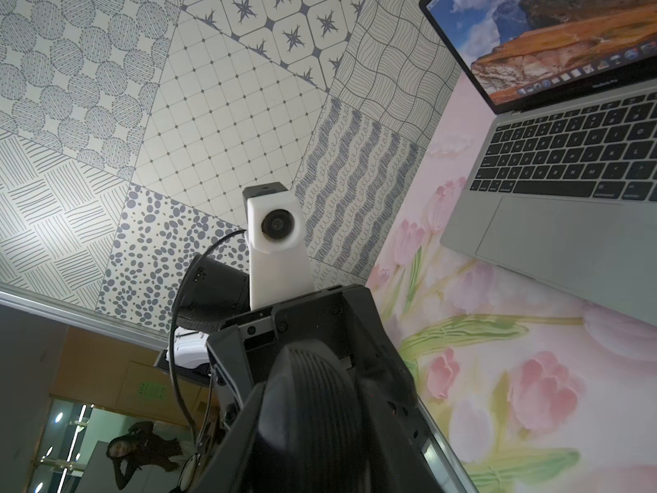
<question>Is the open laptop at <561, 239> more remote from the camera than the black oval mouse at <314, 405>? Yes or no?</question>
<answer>yes</answer>
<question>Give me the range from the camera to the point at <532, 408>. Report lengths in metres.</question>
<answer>Along the camera's viewing axis, the point at <532, 408> is 0.29 m out.</answer>
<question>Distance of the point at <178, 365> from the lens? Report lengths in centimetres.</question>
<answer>Relative to the camera, the point at <178, 365> sits at a depth of 44 cm.</answer>
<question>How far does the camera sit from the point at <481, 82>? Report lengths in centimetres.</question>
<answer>Relative to the camera, the point at <481, 82> sits at a depth of 43 cm.</answer>
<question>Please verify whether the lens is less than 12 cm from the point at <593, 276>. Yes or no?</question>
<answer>no</answer>
